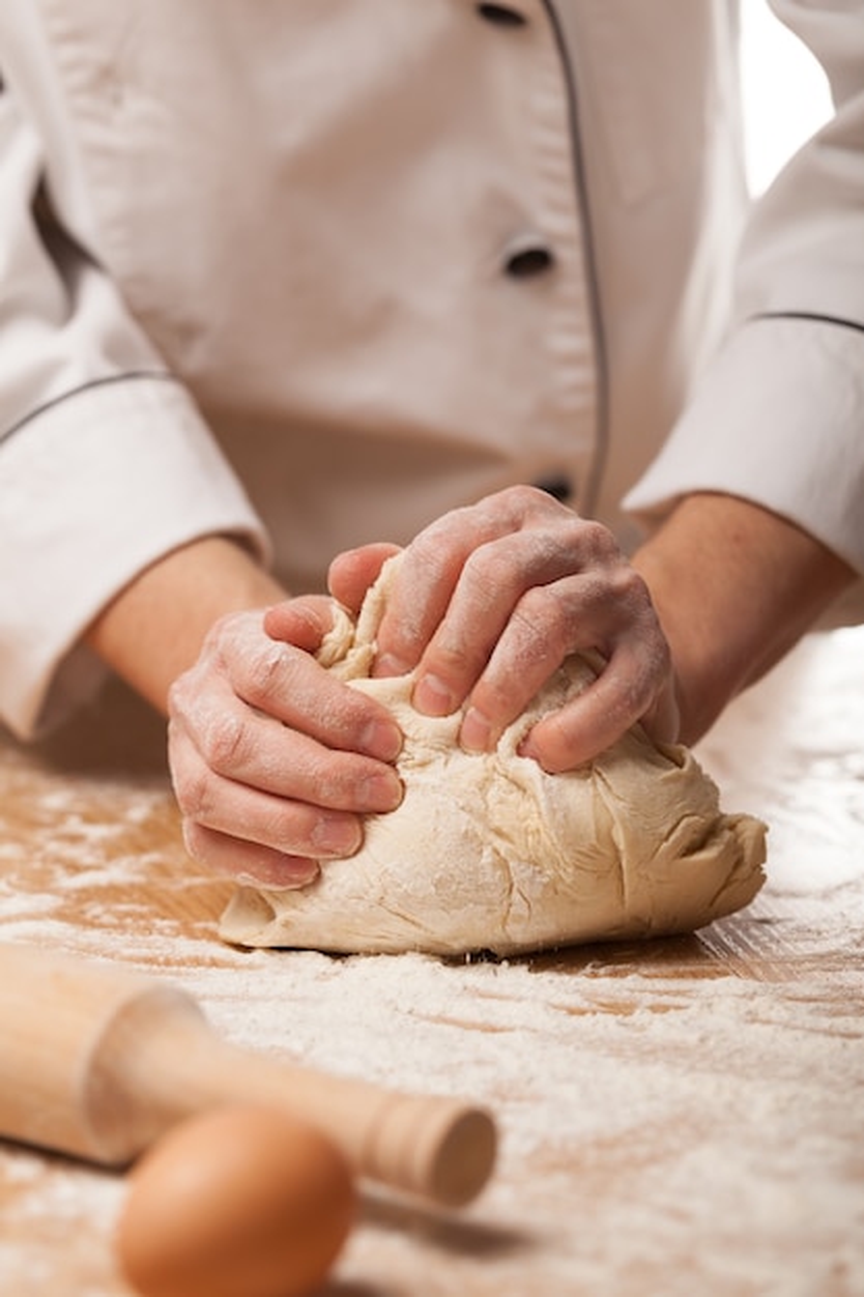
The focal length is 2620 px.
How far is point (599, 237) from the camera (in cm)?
113.9
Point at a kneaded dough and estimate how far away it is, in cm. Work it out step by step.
Location: (510, 842)
Edge pixels: (237, 891), (763, 833)
Size in pixels = √((763 − 237)² + (891 − 833)²) = 529 px
Real size ≈ 17.0 cm
Depth = focal length × real size ÷ size in pixels = 2620 × 17.0 ÷ 529 = 84.2 cm
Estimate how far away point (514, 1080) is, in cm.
73.2
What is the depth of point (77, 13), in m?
1.05
